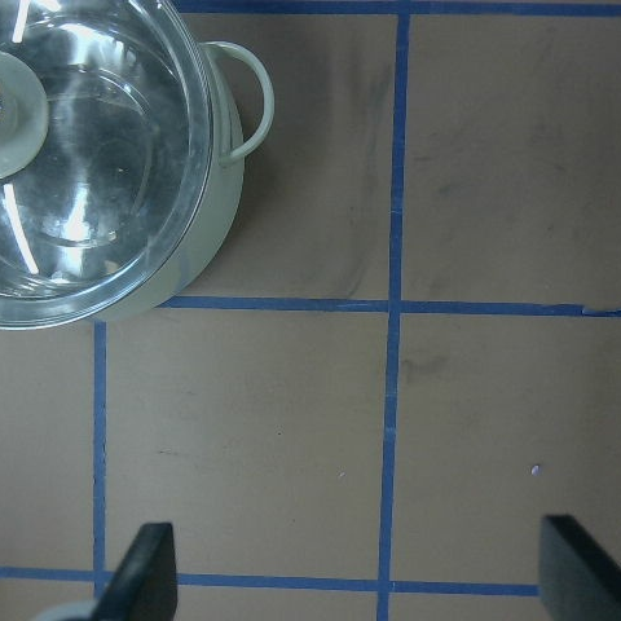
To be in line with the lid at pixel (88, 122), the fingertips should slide 16.1cm left.
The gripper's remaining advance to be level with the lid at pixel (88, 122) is 26.1cm.
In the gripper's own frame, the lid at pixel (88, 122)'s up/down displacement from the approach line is 16.2cm up.
